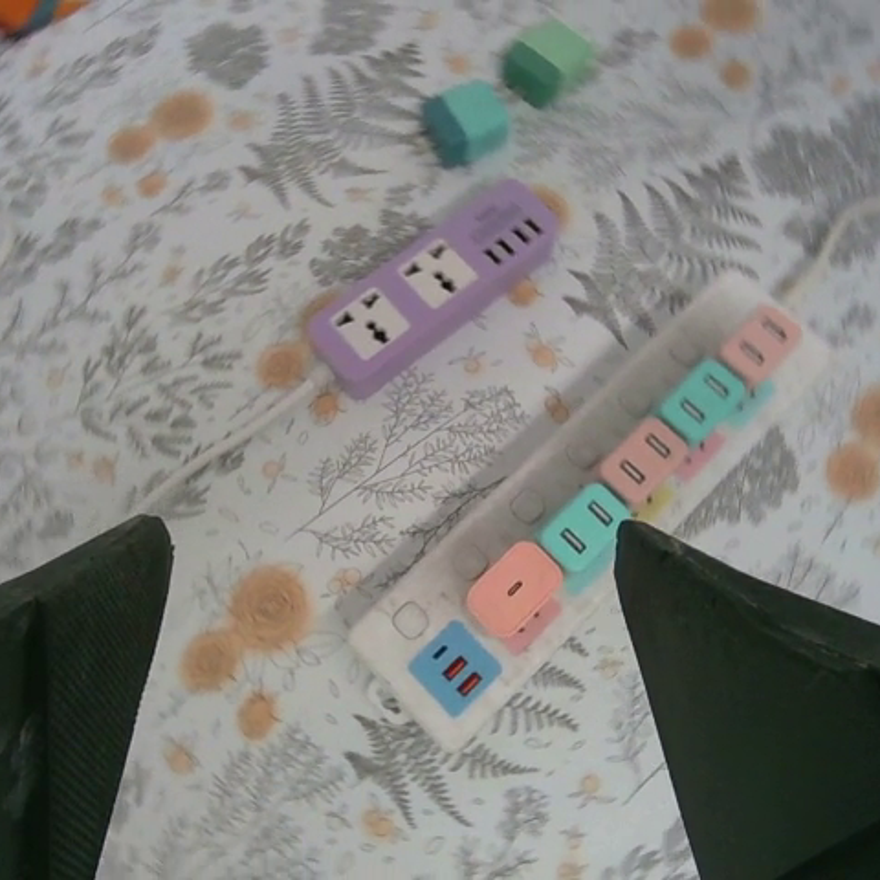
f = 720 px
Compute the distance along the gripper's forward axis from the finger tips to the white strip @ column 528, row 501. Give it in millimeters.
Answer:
136 mm
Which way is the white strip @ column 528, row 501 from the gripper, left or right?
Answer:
right
